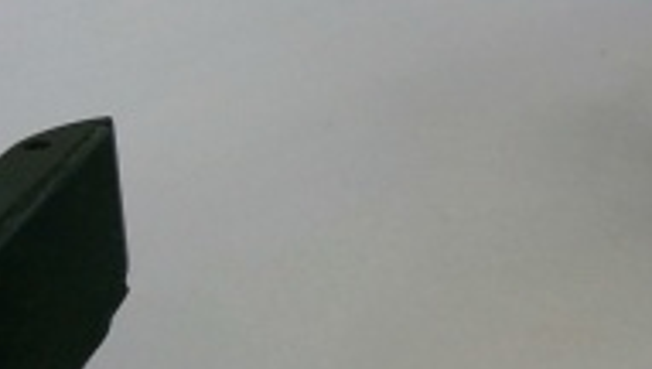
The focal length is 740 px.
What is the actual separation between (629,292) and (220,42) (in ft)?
0.803

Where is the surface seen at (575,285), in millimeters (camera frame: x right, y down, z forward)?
(98, 39, 291)

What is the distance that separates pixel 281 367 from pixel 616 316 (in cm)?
12.9

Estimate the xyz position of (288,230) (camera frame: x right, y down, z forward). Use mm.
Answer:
(-14, 17, 296)

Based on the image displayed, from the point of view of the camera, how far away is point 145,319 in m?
0.253

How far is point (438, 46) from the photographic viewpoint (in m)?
0.437

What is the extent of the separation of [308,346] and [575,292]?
10.8 cm

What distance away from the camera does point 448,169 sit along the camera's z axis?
0.341 metres

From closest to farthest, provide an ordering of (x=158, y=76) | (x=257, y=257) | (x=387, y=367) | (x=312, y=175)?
1. (x=387, y=367)
2. (x=257, y=257)
3. (x=312, y=175)
4. (x=158, y=76)

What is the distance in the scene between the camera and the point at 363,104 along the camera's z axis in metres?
0.376

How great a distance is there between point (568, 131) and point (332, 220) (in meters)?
0.151

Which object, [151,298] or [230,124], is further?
[230,124]

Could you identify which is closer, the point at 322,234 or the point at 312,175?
the point at 322,234

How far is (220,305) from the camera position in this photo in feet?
0.860

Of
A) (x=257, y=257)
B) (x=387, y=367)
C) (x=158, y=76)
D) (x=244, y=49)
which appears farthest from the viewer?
(x=244, y=49)

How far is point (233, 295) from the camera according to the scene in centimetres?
26.6

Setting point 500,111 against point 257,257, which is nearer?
point 257,257

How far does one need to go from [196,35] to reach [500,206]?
0.637 ft

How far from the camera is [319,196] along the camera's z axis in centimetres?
31.4

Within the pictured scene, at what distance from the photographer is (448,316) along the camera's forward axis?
0.889 ft

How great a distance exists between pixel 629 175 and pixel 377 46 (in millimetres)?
158

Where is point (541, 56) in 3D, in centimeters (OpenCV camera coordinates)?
(13.2, -7.8, 44.2)

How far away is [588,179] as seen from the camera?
1.139 ft
